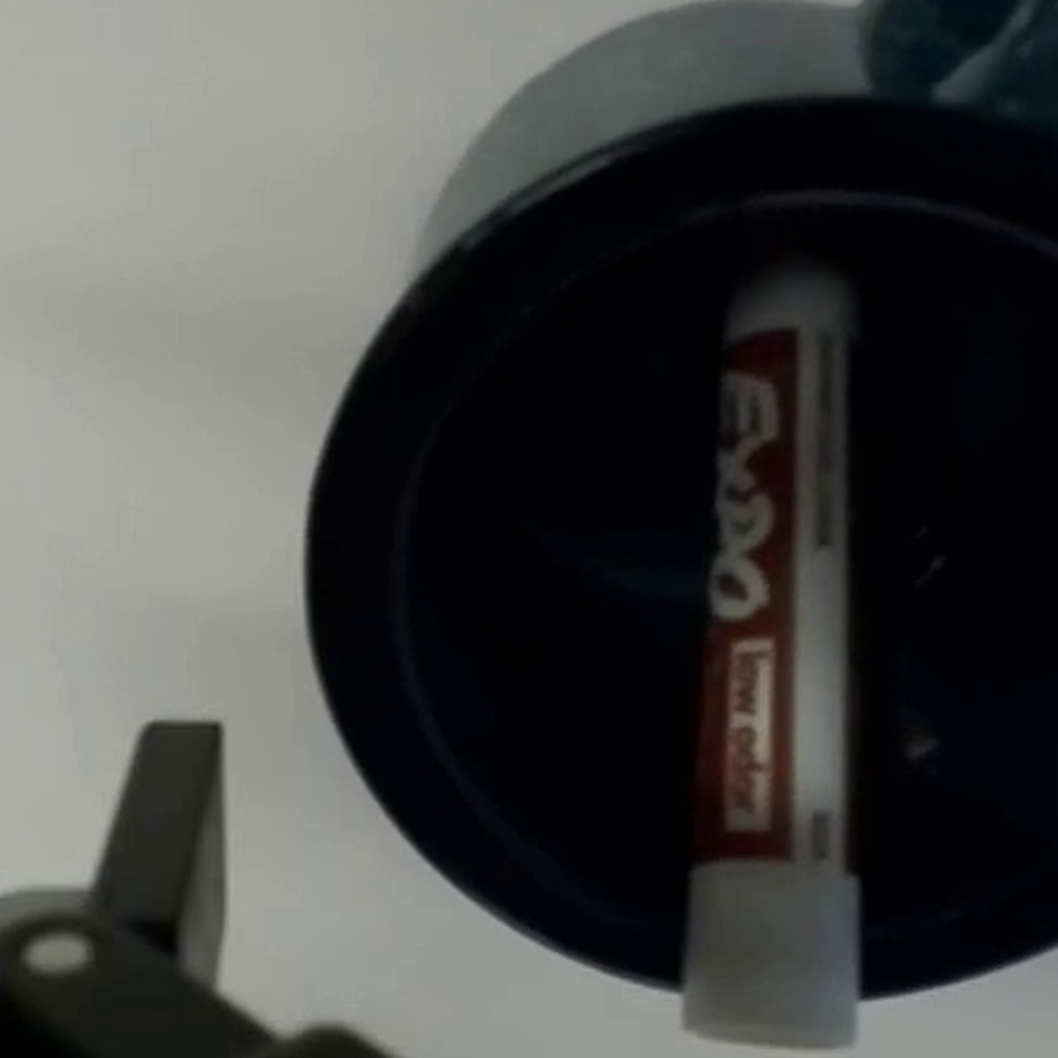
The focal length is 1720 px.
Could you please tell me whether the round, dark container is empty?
Not empty
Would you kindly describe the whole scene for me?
A white Expo marker with a red label rests in a round, very dark blue container on a pale surface. Part of a dark gripper shows at the lower left, and part of a teal object is visible at the upper right. The lighting is dim.
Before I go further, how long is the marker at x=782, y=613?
8.9 cm.
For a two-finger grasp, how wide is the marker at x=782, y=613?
1.5 cm.
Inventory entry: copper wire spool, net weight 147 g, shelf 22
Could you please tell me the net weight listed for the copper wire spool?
The listed net weight is 147 g.
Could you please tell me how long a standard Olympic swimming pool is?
A standard Olympic swimming pool is 50 metres long.
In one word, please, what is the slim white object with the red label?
Marker
